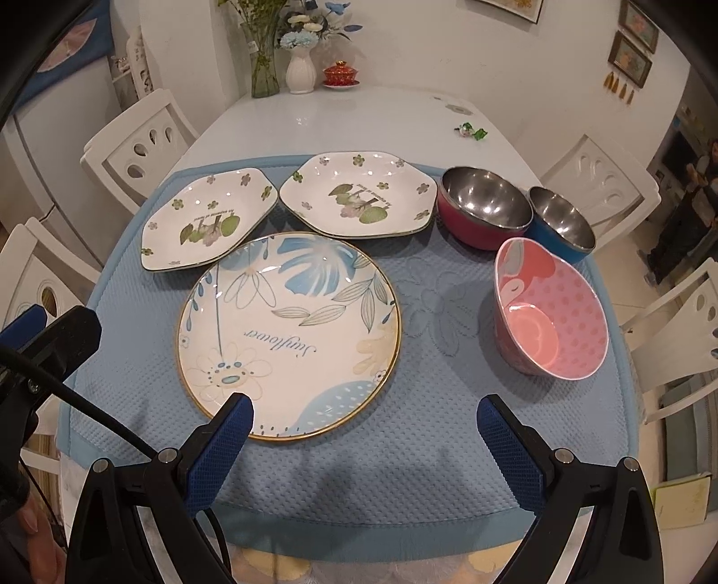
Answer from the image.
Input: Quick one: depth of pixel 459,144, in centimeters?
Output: Its depth is about 47.9 cm.
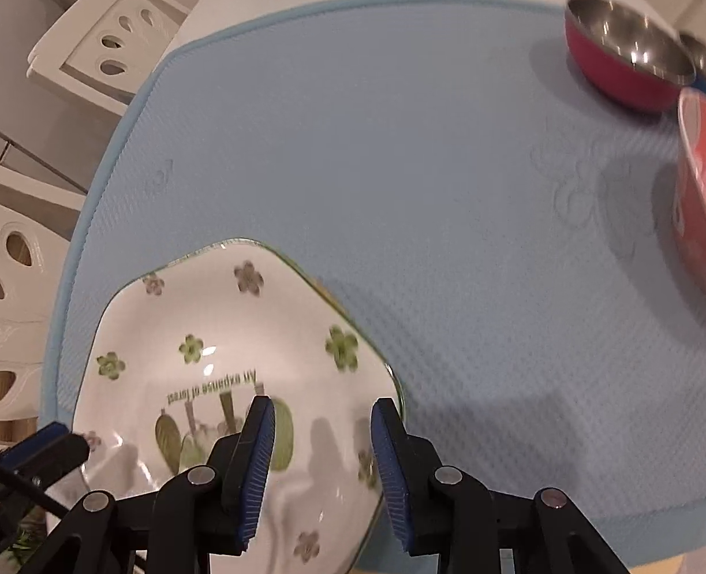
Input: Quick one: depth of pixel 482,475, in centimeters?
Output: Its depth is about 15.6 cm.
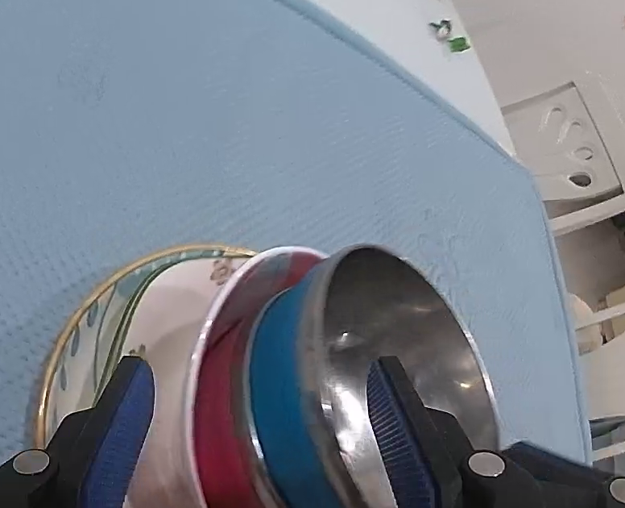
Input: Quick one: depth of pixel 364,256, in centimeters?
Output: Its depth is about 16.9 cm.
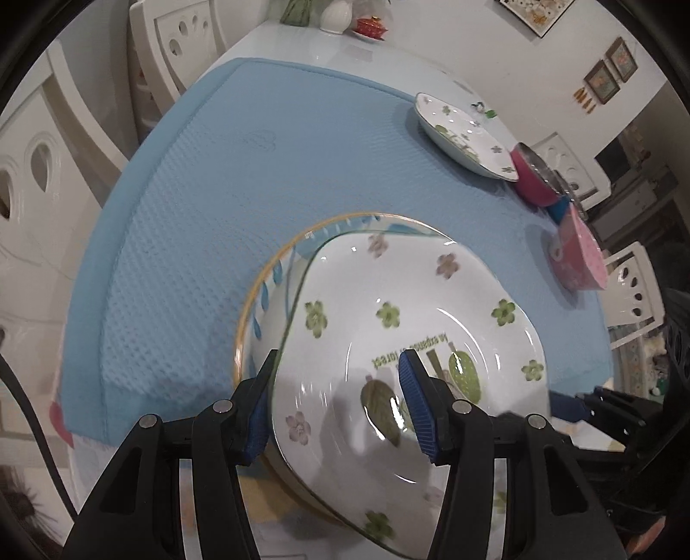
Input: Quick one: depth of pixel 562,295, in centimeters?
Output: Its depth is about 28.9 cm.
